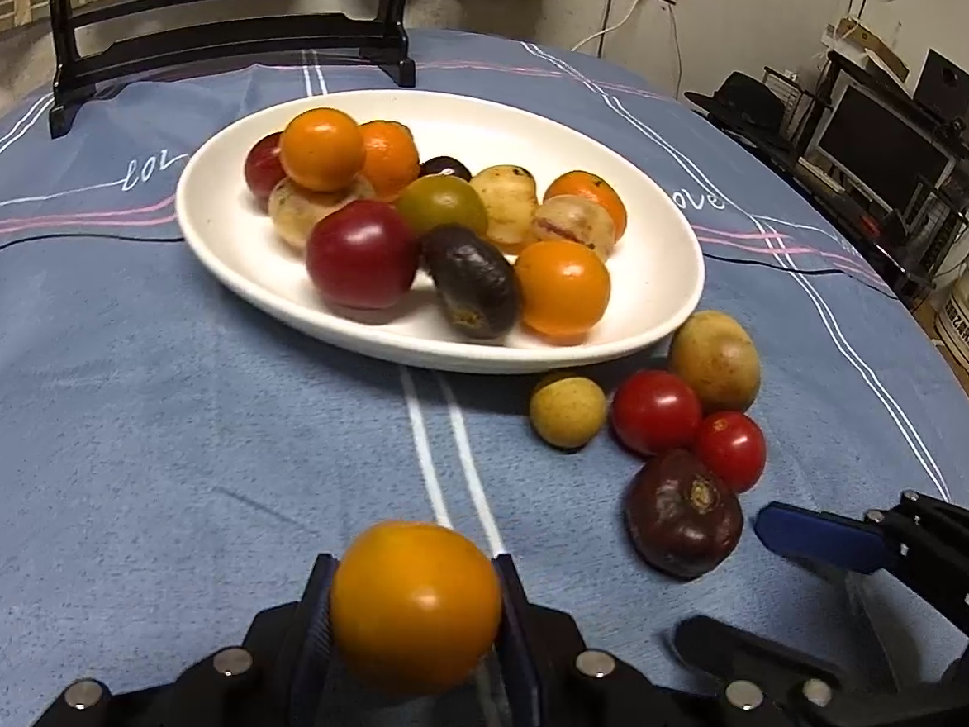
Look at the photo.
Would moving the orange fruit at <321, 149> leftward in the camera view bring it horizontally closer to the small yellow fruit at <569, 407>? no
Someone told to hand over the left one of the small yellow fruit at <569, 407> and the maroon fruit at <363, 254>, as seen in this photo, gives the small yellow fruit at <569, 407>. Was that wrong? yes
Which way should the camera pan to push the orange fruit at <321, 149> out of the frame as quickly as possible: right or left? right
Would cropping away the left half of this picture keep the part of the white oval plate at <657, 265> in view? yes
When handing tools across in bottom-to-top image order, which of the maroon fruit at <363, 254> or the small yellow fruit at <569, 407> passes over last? the maroon fruit
